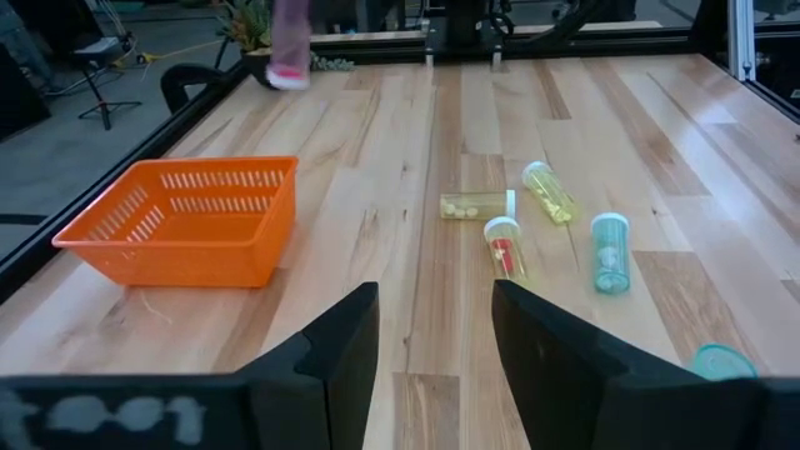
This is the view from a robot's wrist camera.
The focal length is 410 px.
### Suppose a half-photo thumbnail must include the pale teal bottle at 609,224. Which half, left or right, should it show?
right

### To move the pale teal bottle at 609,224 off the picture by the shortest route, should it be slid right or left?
right

